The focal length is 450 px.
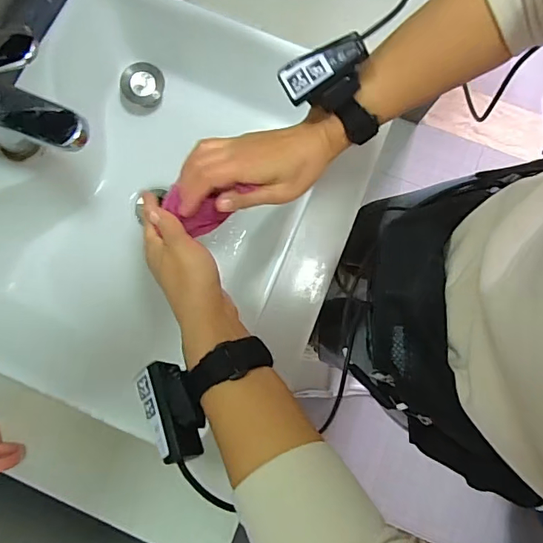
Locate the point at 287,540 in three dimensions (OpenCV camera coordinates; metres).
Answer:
(0.008, 0.144, 0.261)

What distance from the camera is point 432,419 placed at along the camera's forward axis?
1.409ft

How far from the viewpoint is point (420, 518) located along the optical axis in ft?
4.254

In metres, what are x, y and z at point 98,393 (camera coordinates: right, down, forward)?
(-0.182, 0.126, 0.483)

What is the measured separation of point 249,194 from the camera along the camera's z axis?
0.395m

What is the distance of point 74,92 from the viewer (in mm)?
560

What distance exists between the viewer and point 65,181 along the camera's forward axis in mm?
586

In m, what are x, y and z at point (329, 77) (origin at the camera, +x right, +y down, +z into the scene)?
(0.045, -0.154, 0.347)

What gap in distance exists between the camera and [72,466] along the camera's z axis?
0.612m

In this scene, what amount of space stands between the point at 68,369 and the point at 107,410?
0.065m

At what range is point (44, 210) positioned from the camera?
57.6cm

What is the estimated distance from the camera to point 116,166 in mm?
615

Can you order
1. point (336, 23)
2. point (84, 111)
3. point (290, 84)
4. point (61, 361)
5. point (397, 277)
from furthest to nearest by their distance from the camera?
point (336, 23) > point (84, 111) > point (61, 361) > point (397, 277) > point (290, 84)

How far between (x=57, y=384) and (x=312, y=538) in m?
0.328

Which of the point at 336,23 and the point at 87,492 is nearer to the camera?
the point at 87,492

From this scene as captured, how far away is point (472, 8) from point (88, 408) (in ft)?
1.608

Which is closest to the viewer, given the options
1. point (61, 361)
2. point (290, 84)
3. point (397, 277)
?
point (290, 84)

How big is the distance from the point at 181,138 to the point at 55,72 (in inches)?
7.07

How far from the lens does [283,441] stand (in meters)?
0.295

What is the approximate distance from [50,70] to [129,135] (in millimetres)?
124

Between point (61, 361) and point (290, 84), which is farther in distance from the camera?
point (61, 361)

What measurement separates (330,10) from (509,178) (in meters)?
0.466

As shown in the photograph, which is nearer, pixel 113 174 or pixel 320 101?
pixel 320 101
